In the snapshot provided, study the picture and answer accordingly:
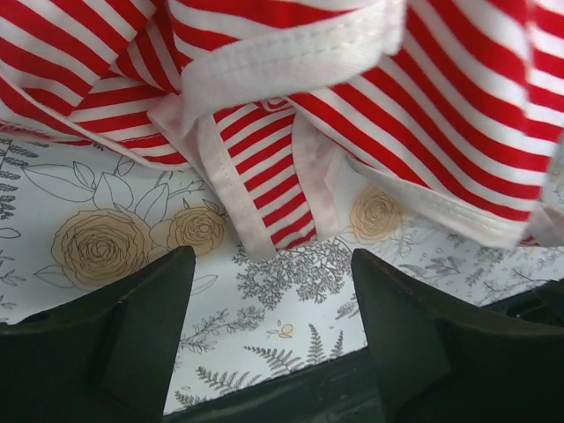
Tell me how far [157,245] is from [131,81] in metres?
0.07

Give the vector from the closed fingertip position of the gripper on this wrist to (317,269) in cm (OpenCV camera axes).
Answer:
(2.6, 1.4, 5.4)

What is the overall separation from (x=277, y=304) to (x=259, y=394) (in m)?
0.07

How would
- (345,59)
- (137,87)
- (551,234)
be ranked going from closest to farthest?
1. (345,59)
2. (137,87)
3. (551,234)

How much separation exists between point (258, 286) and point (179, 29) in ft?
0.46

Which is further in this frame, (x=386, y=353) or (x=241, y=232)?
(x=241, y=232)

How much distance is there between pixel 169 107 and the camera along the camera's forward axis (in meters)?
0.12

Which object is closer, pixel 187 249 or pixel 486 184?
pixel 486 184

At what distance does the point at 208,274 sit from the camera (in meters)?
0.18

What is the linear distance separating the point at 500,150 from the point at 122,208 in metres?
0.14

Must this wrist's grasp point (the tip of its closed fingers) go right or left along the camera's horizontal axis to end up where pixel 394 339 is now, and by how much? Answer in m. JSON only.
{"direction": "right", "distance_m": 0.036}

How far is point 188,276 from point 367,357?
0.17 meters

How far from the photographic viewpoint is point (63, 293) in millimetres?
152

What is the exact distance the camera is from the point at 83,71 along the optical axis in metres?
0.10

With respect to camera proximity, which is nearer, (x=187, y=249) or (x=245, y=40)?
(x=245, y=40)

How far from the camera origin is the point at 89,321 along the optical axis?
0.233 feet

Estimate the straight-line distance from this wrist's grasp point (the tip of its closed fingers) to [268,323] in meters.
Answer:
0.07

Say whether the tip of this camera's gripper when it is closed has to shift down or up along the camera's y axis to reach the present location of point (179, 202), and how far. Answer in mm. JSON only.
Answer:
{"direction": "up", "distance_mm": 24}

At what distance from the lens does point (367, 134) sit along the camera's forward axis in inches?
4.38

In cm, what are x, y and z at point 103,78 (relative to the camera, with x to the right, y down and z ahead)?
(-6.2, -4.9, 12.4)

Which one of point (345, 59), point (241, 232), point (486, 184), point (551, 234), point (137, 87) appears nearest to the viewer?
point (345, 59)

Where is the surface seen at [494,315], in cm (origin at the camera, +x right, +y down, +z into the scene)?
(4.9, 2.3, 7.6)

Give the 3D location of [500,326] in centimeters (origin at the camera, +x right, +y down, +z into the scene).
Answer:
(4.4, 2.2, 6.7)

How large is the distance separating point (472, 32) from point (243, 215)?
100mm

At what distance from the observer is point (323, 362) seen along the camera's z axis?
0.785 feet

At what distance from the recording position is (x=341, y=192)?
0.617 feet

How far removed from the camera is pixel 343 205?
0.631ft
